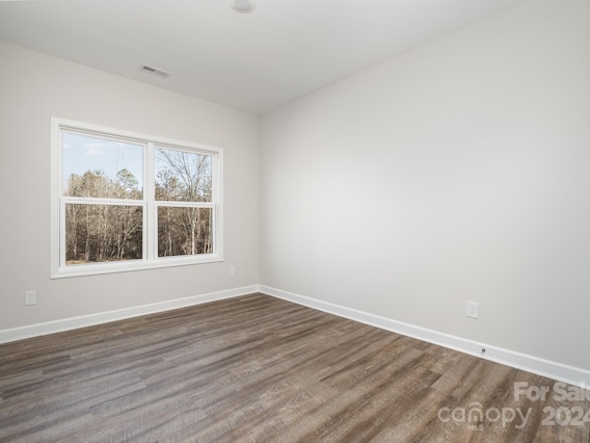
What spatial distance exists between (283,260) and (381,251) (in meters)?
1.57

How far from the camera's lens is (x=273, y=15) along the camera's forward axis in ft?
7.81

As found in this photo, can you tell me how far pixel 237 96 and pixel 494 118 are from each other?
2882 mm

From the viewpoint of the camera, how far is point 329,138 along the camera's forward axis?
363 centimetres

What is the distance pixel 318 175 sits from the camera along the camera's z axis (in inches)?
148

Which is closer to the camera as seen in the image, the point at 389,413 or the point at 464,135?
the point at 389,413

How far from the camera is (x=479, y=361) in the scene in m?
2.37

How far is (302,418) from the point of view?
1680 mm

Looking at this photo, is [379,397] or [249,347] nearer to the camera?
[379,397]

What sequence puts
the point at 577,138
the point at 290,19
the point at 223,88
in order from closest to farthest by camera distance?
the point at 577,138 < the point at 290,19 < the point at 223,88

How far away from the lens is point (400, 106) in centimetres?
297

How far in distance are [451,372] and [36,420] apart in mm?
2624

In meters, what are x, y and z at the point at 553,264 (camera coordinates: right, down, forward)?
(1.82, 0.30, 2.15)

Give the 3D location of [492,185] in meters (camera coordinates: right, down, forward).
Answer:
(1.56, -0.28, 2.40)

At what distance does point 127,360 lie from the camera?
234 cm

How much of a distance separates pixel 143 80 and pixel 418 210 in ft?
10.9

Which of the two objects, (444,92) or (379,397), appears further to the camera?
(444,92)

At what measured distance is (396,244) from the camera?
2997 mm

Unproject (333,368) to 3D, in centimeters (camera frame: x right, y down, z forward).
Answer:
(29, 110, 225)

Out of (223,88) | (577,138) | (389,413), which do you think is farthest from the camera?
(223,88)

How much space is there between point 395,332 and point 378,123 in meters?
2.12

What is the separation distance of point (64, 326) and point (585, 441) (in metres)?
3.99

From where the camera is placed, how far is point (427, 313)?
278cm
